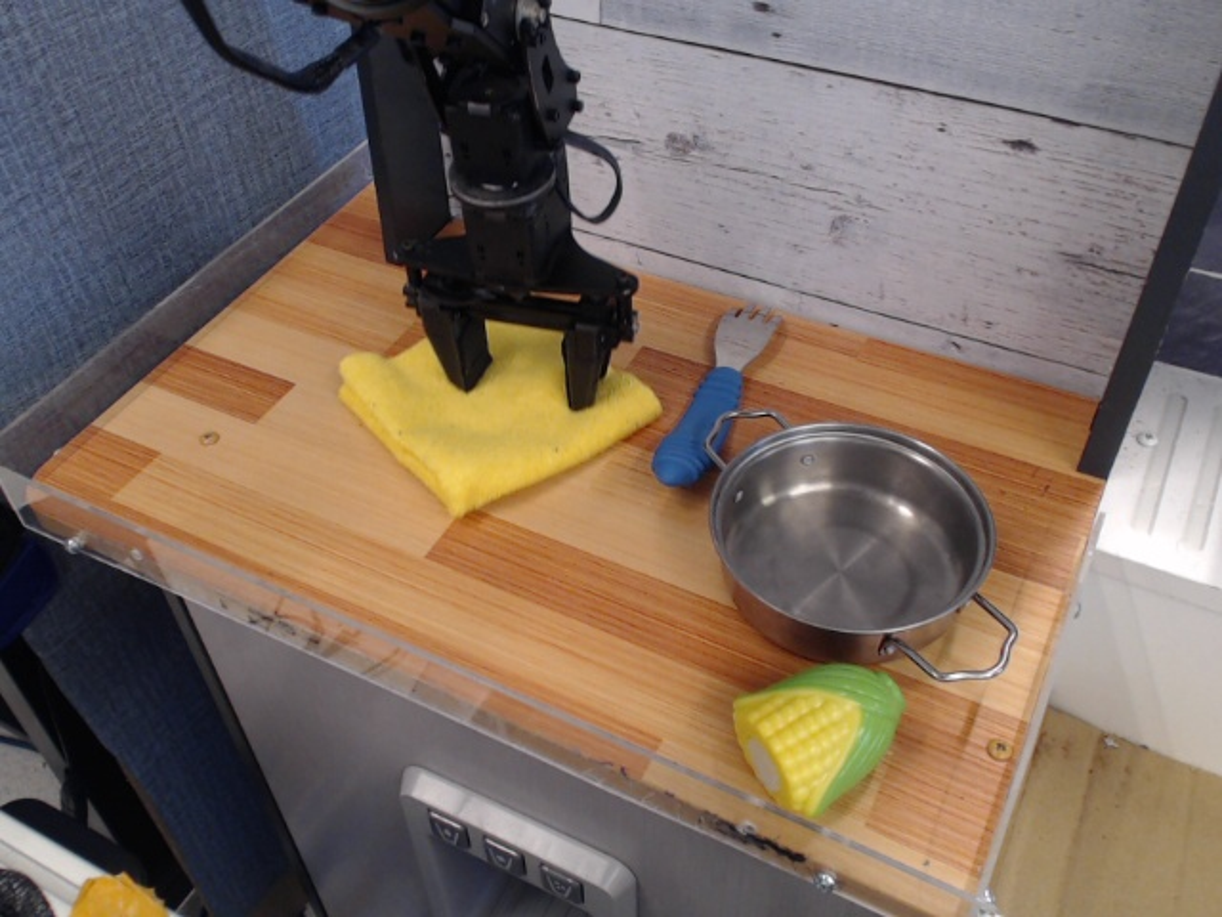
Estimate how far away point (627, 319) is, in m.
0.47
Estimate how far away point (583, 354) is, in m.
0.48
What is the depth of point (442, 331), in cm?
49.3
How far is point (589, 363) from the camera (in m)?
0.48
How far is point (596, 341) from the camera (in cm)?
47.1
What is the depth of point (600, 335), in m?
0.47
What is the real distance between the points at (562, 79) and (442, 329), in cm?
12.2
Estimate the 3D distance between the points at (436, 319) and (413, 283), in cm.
2.0
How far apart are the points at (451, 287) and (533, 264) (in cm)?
5.2
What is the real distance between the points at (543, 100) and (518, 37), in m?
0.03
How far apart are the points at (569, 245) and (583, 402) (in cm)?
6.8
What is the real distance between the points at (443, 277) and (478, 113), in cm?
9.3
